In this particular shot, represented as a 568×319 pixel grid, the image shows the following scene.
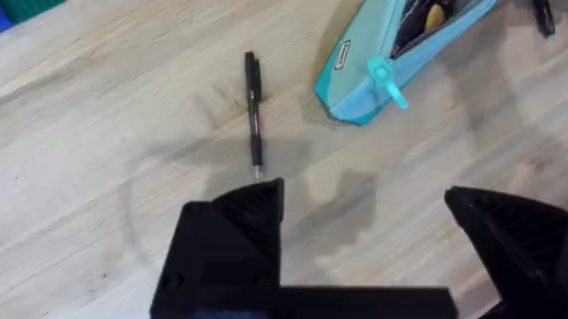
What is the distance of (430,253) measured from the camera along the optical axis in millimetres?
439

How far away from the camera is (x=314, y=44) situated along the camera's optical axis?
1.399 feet

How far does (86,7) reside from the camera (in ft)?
1.282

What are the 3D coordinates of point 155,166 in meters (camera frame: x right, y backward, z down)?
(-0.140, -0.396, 0.008)

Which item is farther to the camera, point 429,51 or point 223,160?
point 223,160

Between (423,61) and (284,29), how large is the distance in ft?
0.523

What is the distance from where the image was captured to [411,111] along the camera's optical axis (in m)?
0.442

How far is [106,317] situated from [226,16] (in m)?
0.352

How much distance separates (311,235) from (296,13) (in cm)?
25.9

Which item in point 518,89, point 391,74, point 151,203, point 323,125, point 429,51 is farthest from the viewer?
point 518,89

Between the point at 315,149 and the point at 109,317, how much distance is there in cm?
28.8

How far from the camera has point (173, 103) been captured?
401 mm

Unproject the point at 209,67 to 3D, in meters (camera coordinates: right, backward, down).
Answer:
(-0.084, -0.408, -0.103)

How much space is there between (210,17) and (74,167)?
0.220 metres

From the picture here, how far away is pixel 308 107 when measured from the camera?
0.423 meters

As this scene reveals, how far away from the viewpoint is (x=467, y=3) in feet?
1.327

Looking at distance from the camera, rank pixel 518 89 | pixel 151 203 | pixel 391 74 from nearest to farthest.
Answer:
pixel 391 74, pixel 151 203, pixel 518 89

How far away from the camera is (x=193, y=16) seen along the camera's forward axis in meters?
0.407

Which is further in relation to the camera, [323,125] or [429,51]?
[323,125]

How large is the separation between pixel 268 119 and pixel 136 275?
8.75 inches

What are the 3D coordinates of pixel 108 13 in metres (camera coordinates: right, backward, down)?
(-0.190, -0.394, -0.158)

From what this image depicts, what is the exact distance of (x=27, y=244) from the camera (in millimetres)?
375

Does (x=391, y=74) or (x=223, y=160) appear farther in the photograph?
(x=223, y=160)
